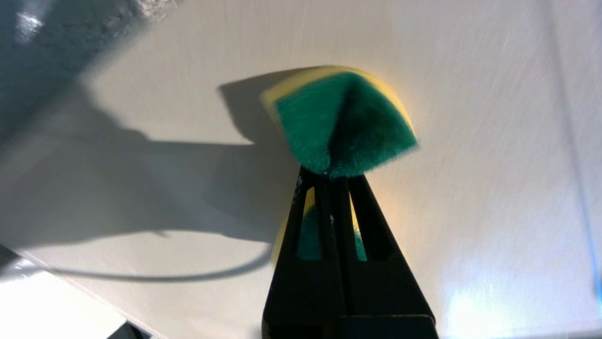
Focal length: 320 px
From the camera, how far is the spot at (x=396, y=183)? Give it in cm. Somewhere near 15.1 centimeters.
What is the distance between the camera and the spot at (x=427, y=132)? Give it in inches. Estimated at 5.7 inches.
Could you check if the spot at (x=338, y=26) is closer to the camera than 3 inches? no
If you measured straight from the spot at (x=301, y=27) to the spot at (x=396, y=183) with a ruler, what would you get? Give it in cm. That's roughly 8.1 centimeters.
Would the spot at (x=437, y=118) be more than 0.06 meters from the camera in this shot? yes
